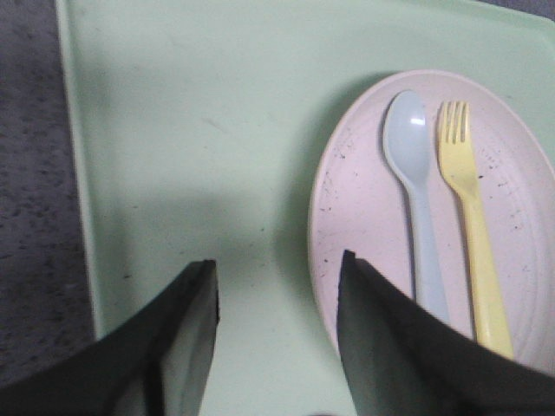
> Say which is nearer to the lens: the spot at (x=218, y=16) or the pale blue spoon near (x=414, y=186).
the spot at (x=218, y=16)
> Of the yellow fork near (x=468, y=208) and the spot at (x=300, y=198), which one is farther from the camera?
the yellow fork near (x=468, y=208)
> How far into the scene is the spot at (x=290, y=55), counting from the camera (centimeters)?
22.2 centimeters
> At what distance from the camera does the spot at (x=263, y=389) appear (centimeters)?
18.8 centimeters
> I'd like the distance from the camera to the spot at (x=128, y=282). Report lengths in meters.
0.168 meters
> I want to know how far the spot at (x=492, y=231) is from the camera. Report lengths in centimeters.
26.7 centimeters
